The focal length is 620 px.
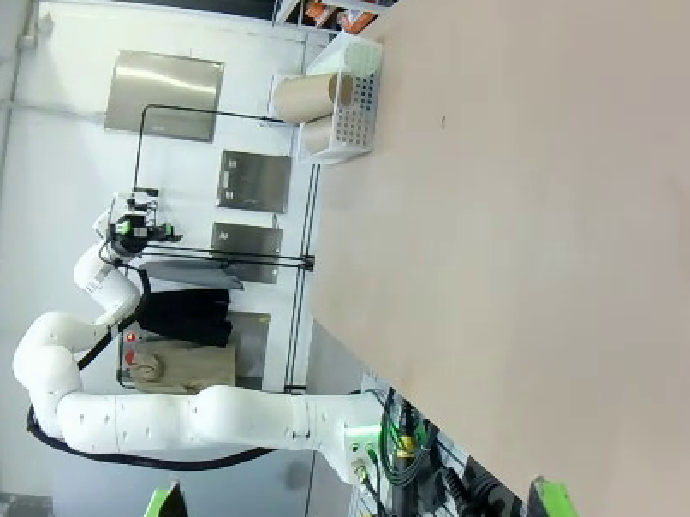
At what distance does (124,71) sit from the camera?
4.104 m

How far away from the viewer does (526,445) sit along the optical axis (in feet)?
1.689

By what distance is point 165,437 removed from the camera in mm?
1067

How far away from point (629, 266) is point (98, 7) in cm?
452.4

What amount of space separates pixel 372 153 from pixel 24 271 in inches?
145.40

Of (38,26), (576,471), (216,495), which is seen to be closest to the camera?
(576,471)

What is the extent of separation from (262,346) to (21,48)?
2848 mm

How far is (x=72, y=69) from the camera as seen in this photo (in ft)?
13.110

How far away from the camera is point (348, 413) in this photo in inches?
46.55

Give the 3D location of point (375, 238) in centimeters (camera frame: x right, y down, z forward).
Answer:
(4.8, -3.1, 97.4)

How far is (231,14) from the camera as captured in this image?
4.399m

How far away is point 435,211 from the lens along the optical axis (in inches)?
30.13

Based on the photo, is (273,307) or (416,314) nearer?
(416,314)

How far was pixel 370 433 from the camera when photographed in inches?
45.68

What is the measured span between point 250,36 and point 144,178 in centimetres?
129.9

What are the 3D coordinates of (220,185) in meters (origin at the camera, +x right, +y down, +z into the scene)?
(-0.890, -0.527, 4.358)

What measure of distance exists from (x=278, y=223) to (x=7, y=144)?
6.754ft

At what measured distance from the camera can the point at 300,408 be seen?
1.151m

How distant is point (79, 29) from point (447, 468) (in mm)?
4203

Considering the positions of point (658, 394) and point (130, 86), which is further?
point (130, 86)

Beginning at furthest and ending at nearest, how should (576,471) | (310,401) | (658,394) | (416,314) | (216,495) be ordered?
(216,495), (310,401), (416,314), (576,471), (658,394)

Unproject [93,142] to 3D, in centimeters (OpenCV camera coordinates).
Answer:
(-175.5, -83.4, 406.3)

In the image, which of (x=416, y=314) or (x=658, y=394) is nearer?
(x=658, y=394)
